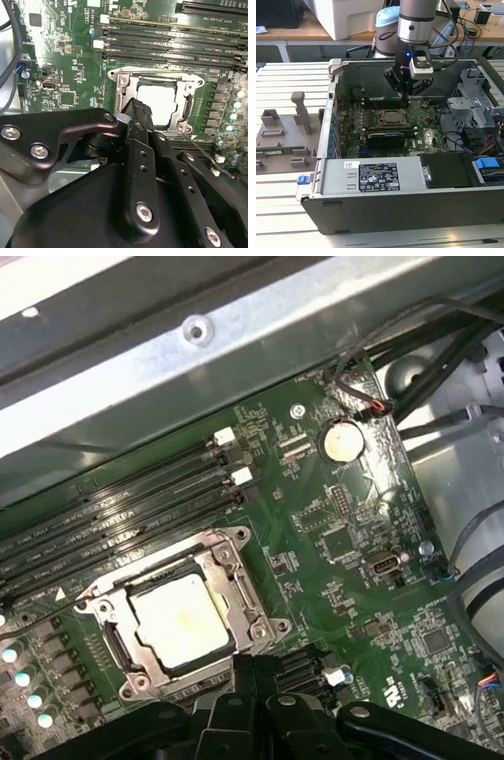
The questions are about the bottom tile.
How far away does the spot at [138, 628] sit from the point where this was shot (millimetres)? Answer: 218
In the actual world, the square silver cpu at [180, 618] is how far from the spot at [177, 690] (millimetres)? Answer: 45
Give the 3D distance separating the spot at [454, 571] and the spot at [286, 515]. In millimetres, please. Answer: 87
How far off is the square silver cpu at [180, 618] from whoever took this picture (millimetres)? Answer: 218
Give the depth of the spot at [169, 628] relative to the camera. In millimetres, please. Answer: 218
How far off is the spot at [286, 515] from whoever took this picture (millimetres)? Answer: 225
